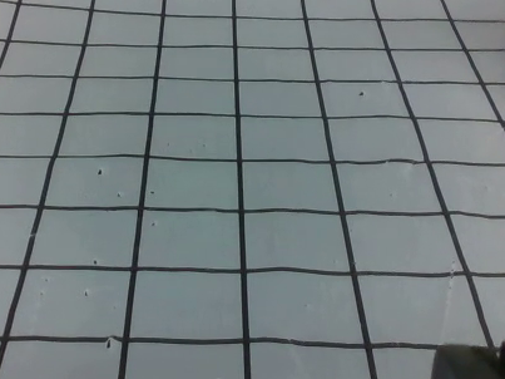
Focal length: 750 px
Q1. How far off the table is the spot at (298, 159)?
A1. 0mm.

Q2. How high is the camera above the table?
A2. 245mm.

